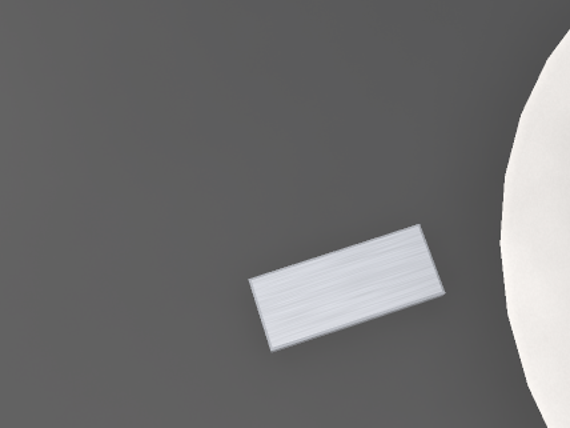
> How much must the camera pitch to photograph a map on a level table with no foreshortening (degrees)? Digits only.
13
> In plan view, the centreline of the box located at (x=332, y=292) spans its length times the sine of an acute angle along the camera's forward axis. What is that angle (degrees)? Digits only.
18
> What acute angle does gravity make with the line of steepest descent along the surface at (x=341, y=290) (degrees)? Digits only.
90
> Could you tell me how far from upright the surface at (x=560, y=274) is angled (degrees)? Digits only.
63
